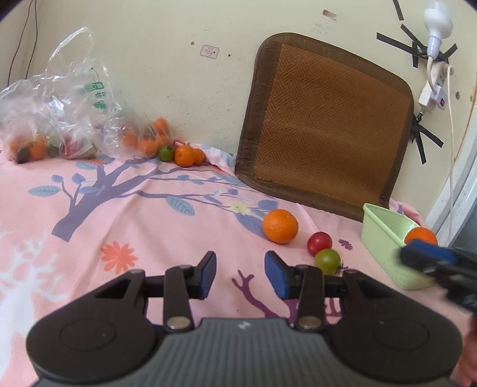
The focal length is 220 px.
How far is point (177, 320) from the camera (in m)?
0.061
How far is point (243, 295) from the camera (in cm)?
16.7
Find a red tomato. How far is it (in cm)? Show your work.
Pixel: (319, 243)
Opposite edges: (306, 248), (330, 236)
Apparent size = √((330 − 306)² + (248 − 236)²) = 27 px
Physical size ≈ 3.0 cm
Depth = focal length × physical size ÷ apparent size = 220 × 3.0 ÷ 27 = 24.4 cm
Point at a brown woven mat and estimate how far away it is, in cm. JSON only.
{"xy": [324, 125], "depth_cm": 40.7}
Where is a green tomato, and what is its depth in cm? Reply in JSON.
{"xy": [328, 260], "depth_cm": 20.9}
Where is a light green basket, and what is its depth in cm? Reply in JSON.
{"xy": [378, 235], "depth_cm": 27.6}
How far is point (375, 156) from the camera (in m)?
0.426
